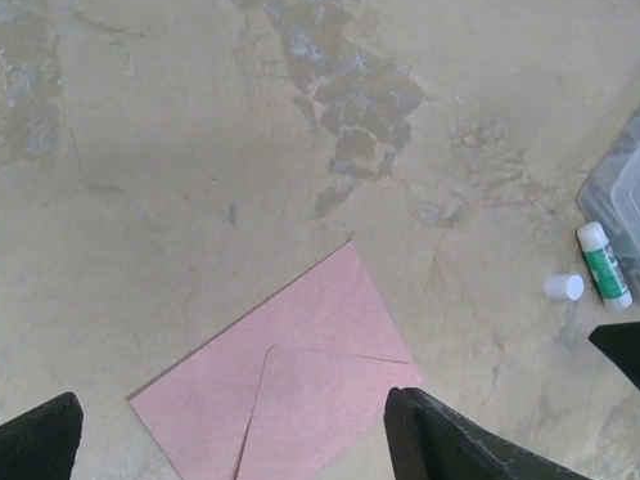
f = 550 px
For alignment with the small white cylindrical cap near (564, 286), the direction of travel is right.
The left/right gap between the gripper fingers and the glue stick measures 0.261 m right.
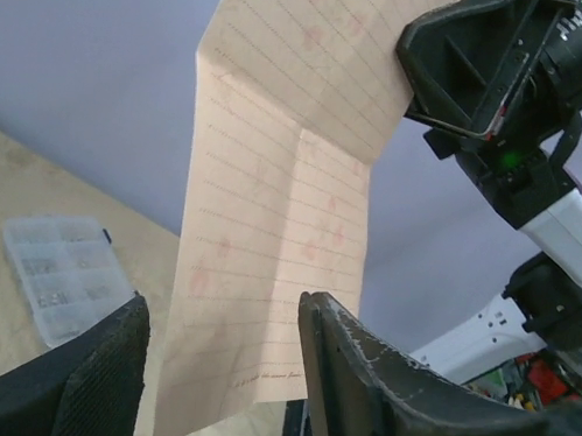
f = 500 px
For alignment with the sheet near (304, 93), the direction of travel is right.
